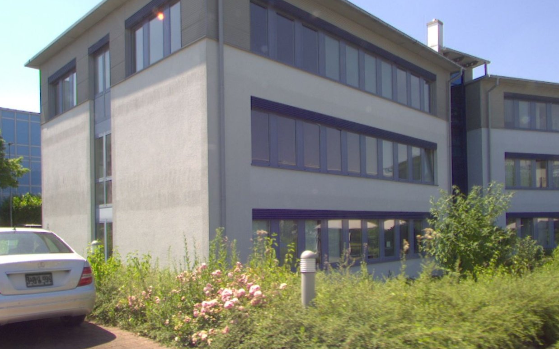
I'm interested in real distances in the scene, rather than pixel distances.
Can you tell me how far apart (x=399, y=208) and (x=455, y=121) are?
30.4 feet

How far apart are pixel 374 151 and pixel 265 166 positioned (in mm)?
6395

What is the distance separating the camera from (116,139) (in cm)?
1574

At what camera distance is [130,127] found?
1507 centimetres

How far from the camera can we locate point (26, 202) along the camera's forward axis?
3597cm

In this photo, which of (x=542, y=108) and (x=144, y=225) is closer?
(x=144, y=225)

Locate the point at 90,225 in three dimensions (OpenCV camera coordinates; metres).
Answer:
(-7.53, 1.94, 17.07)

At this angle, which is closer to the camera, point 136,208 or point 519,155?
point 136,208

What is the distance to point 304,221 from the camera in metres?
14.8

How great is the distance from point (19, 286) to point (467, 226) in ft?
28.5

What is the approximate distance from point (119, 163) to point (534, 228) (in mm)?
22921

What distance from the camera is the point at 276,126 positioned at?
14.2 m

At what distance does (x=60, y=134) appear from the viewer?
64.5ft

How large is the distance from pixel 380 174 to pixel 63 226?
1395cm

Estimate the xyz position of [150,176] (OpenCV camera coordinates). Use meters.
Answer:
(-4.14, 0.06, 13.98)

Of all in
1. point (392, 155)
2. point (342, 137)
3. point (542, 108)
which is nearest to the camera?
point (342, 137)

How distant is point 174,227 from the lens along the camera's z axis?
12.9 metres

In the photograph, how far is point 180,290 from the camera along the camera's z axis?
7.25 meters

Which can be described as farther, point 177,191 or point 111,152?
point 111,152

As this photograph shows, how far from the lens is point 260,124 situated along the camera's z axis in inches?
543

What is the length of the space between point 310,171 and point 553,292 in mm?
9371

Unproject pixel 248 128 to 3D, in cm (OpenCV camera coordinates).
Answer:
(-93, -127, 1306)

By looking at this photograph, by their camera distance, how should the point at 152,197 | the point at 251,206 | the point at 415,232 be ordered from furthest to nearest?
the point at 415,232 > the point at 152,197 > the point at 251,206
